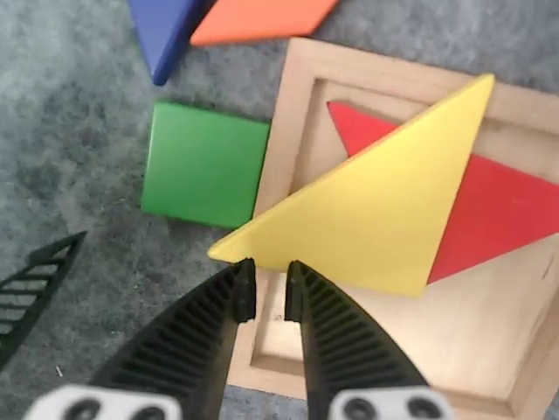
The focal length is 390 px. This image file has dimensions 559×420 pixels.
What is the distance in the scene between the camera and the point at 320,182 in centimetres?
11.7

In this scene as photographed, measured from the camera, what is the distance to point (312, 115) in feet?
0.41

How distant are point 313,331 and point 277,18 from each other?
0.09 metres

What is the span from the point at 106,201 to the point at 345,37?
3.78 inches

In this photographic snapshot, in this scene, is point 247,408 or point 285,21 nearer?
point 285,21

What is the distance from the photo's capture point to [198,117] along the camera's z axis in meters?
0.12

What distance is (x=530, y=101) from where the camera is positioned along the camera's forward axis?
116mm

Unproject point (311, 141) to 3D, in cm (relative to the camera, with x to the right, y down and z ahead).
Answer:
(0.7, -2.2, 12.6)

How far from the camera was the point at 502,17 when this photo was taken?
119 mm

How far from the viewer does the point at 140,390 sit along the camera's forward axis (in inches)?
2.94

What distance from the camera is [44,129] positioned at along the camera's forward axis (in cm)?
13.0

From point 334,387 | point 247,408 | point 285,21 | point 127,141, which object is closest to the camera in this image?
point 334,387

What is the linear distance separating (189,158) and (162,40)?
0.112ft

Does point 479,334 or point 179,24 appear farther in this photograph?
point 479,334

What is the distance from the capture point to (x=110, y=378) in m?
0.08

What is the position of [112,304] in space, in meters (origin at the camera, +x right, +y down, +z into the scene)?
(-0.066, 0.035, 0.148)

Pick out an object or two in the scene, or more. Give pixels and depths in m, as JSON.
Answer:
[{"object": "yellow triangle", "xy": [376, 218], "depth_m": 0.120}, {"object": "square wooden tray", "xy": [293, 114], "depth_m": 0.118}, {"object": "red triangle", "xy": [499, 210], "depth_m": 0.125}]

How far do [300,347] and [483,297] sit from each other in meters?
0.07
